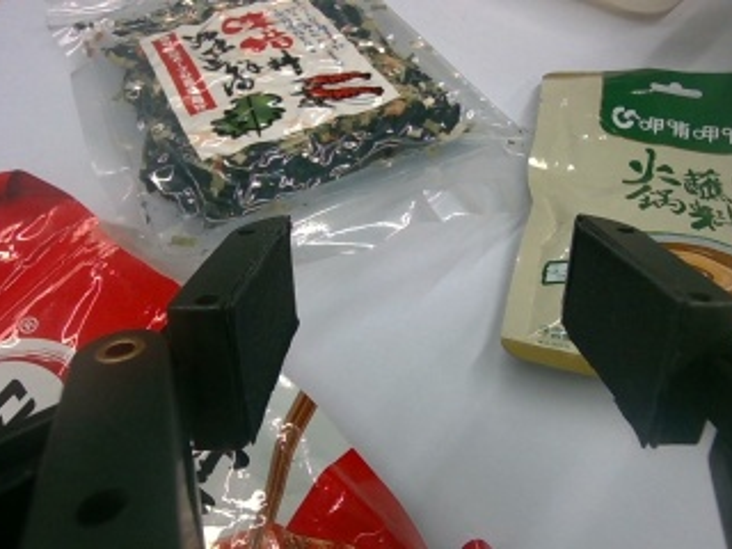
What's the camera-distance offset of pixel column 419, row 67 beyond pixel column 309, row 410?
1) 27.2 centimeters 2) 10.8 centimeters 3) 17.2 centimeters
2
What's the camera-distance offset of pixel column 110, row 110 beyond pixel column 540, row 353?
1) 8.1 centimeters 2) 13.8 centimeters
1
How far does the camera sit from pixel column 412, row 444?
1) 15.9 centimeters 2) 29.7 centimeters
1
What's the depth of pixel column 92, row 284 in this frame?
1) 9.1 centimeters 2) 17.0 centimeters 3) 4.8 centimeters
2
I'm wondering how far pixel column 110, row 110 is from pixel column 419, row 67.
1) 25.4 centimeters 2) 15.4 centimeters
2
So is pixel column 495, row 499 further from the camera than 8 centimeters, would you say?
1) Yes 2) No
1
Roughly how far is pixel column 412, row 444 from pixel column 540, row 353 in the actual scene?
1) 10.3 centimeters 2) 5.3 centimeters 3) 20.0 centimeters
2
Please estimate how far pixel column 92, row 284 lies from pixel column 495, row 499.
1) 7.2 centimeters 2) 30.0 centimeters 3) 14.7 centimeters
3
